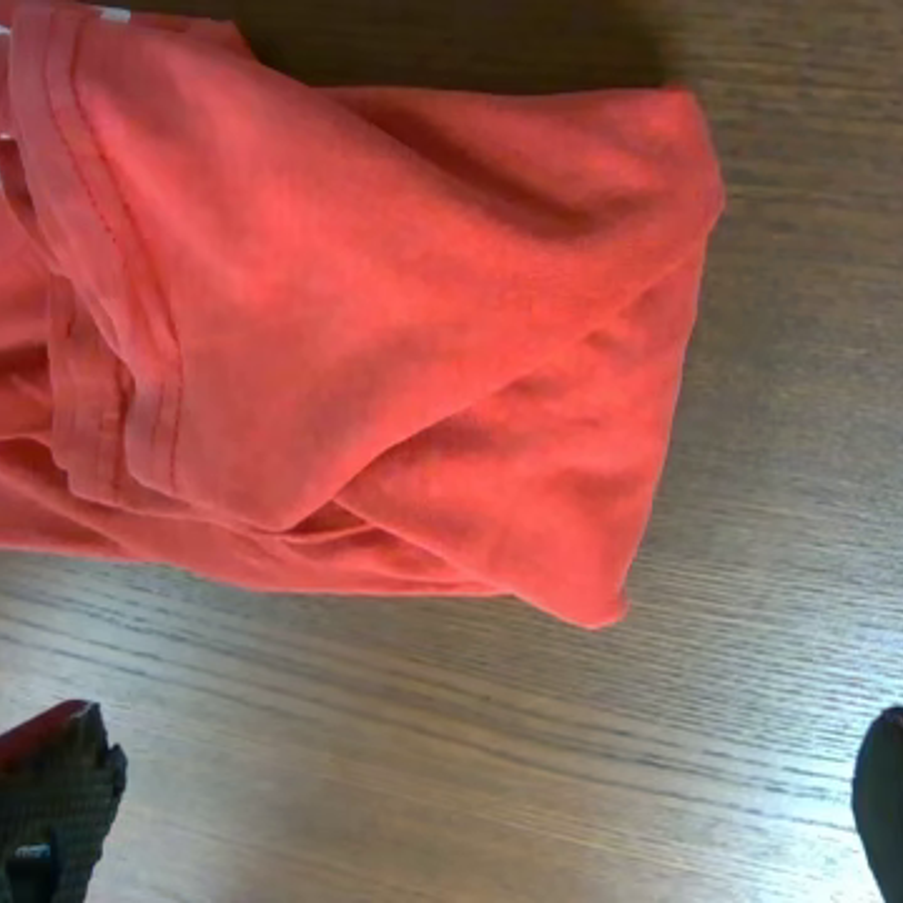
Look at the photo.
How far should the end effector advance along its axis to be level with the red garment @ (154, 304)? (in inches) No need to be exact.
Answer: The axial distance from the jaws to the red garment @ (154, 304) is 5 in.
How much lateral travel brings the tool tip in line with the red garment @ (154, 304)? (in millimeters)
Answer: I need to move sideways to line up with the red garment @ (154, 304), and the move is 79 mm left.
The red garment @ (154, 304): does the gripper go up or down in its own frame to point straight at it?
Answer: In the gripper frame, the vertical direction toward the red garment @ (154, 304) is up.
